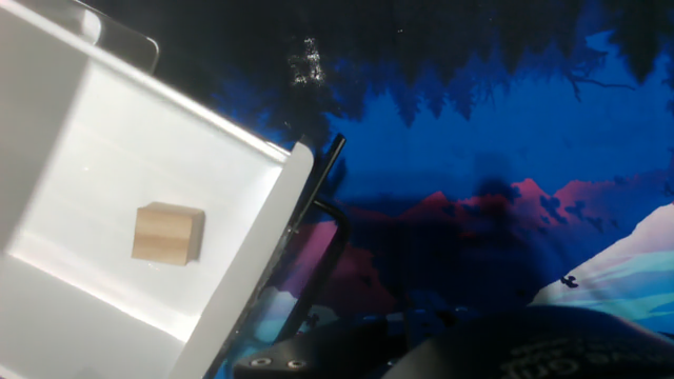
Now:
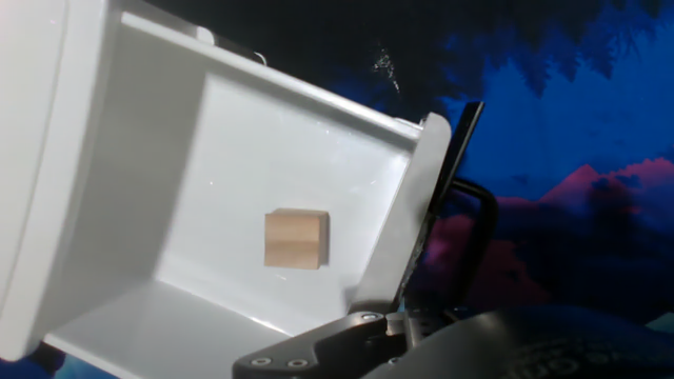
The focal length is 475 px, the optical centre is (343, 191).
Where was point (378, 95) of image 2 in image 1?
[268, 101]
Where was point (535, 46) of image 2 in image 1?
[411, 82]
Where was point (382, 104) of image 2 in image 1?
[269, 112]
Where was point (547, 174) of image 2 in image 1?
[407, 195]
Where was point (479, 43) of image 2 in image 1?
[364, 70]
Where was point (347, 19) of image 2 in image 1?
[246, 23]
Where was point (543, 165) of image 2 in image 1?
[405, 187]
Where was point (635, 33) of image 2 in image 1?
[493, 85]
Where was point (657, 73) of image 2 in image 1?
[506, 122]
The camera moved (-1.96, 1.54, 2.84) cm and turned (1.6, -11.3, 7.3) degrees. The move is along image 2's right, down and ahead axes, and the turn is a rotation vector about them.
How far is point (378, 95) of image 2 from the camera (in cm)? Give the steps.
Match in image 1: (268, 101)
Lens distortion: small
Without the rotation = (268, 101) rotated by (-1.6, 11.3, -7.3) degrees = (352, 120)
Disparity in x = 352 - 378 = -26 px
Pixels from centre = 352 - 343 = 9 px
Depth = (focal length * move right - pixels from centre * move ahead) / disparity = (475 * (-1.96) - 9 * 2.84) / (-26) = (-931 - 25.56) / (-26) = -956.56 / (-26) = 36.8 cm
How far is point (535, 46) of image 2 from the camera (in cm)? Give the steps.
Match in image 1: (411, 82)
Lens distortion: small
Without the rotation = (411, 82) rotated by (-1.6, 11.3, -7.3) degrees = (495, 77)
Disparity in x = 495 - 535 = -40 px
Pixels from centre = 495 - 343 = 152 px
Depth = (focal length * move right - pixels from centre * move ahead) / disparity = (475 * (-1.96) - 152 * 2.84) / (-40) = (-931 - 431.68) / (-40) = -1362.68 / (-40) = 34.1 cm
